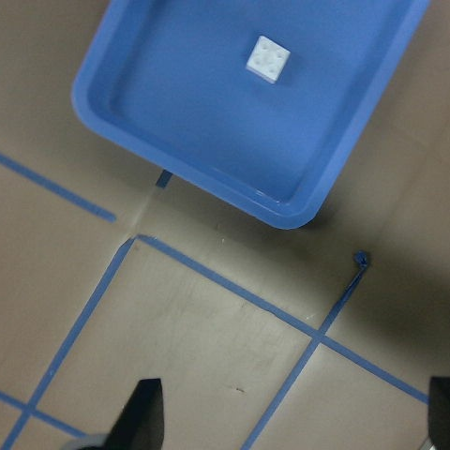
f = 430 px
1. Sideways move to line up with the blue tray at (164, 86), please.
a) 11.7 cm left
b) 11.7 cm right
a)
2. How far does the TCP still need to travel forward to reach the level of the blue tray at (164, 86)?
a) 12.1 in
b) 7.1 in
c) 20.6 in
a)
